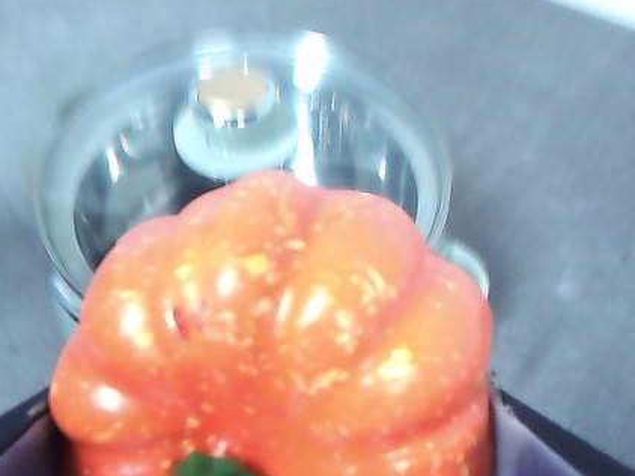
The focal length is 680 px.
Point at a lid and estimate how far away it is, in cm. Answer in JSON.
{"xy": [217, 110], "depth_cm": 35.3}
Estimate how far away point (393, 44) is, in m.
0.70
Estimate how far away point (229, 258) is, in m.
0.10
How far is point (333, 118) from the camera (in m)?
0.46
